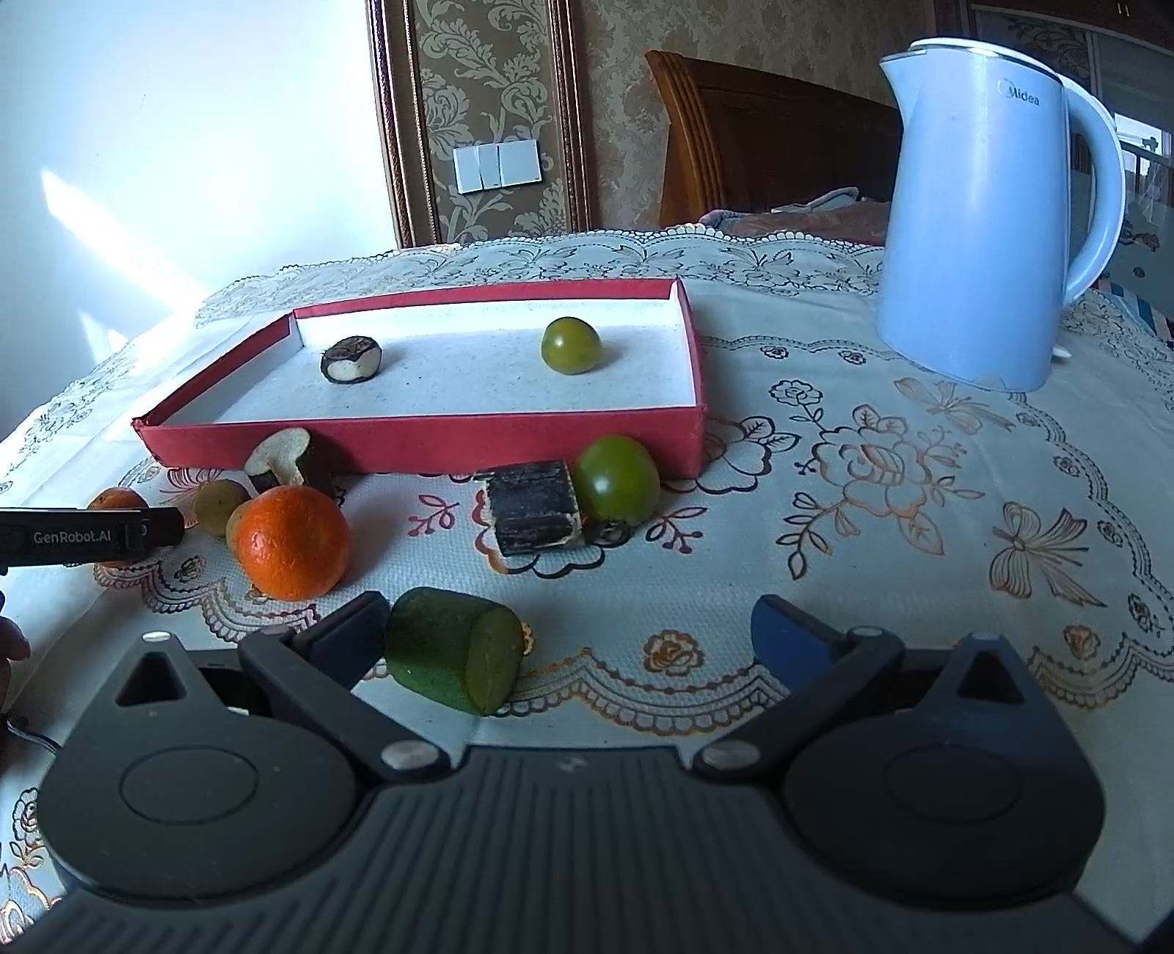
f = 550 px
Input: Does dragging the light blue kettle at 991,213 leftward take it away from the middle of the image?
Output: no
Input: To slip past the light blue kettle at 991,213 without contact, should the gripper travel along the left or right part of the frame?
Output: left
